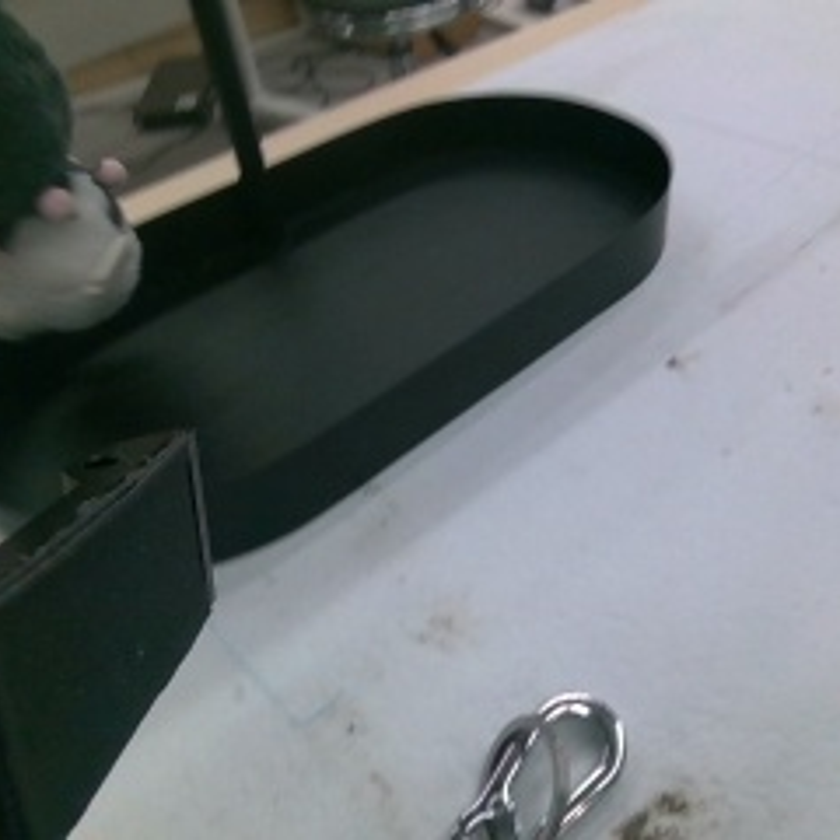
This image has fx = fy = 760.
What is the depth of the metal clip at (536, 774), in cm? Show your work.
Physical span ≈ 2.6 cm
Edges: (491, 752), (594, 803)
Span in the image = √((594 - 491)² + (803 - 752)²) = 115 px
Distance = focal length × physical span / span in the image = 760 × 2.6 / 115 = 17.2 cm
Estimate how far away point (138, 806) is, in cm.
17.5
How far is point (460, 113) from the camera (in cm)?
37.6
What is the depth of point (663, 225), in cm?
30.5
